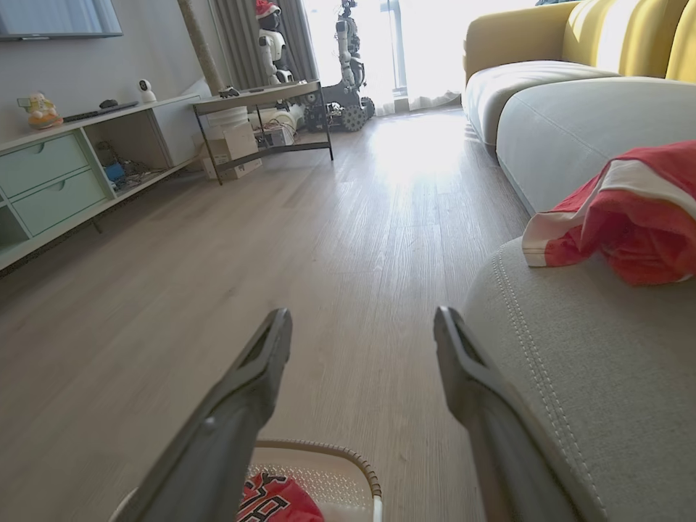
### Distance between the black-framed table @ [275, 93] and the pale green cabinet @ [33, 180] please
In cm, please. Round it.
116

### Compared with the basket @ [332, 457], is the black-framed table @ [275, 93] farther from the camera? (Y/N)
Y

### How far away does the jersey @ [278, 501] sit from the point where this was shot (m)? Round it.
0.43

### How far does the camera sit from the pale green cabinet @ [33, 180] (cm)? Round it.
138

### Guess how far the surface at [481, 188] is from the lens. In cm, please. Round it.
150

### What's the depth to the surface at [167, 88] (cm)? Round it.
257

